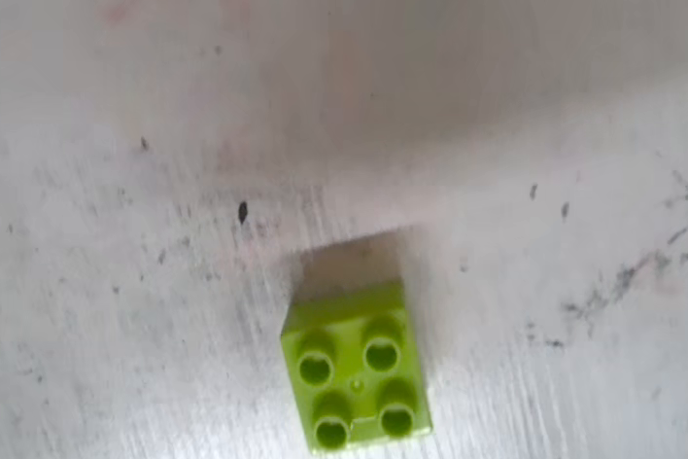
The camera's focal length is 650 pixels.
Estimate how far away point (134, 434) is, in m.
0.20
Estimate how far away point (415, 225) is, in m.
0.18
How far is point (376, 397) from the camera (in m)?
0.16
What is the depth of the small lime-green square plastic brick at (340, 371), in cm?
15.4
